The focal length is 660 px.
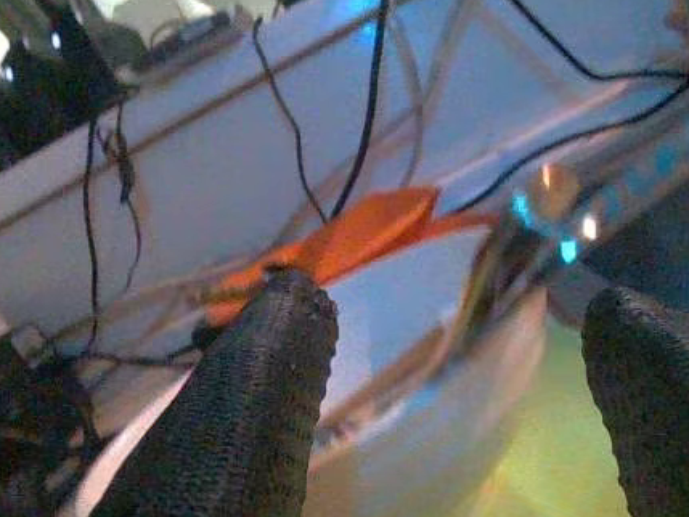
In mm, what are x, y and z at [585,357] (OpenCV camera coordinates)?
(37, 15, 96)

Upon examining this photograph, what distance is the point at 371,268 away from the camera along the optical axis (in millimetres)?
274

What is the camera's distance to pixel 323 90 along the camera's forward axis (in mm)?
567

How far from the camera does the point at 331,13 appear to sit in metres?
0.550

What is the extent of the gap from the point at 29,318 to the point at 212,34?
32.4 cm

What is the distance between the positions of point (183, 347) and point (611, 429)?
563 mm

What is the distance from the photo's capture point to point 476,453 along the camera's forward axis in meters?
0.158

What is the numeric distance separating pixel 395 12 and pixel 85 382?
439mm

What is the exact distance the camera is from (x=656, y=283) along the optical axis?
50.4 cm

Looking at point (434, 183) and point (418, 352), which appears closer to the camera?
point (418, 352)

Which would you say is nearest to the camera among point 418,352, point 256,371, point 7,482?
point 256,371

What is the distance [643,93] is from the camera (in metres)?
0.561

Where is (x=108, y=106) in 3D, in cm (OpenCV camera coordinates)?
(-20.2, -13.0, 57.4)

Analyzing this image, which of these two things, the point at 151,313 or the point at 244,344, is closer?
the point at 244,344

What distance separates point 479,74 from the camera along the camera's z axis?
576 mm

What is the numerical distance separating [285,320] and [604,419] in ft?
0.161

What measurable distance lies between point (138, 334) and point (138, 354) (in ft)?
0.060

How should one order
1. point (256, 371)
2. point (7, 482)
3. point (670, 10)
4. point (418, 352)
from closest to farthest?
point (256, 371), point (418, 352), point (7, 482), point (670, 10)

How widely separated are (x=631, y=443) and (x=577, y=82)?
0.552 meters

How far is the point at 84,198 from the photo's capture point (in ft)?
1.959

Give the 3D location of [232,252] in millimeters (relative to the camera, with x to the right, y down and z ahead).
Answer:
(-103, -4, 609)

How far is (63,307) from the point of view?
633 millimetres

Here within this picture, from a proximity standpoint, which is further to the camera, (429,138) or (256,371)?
(429,138)
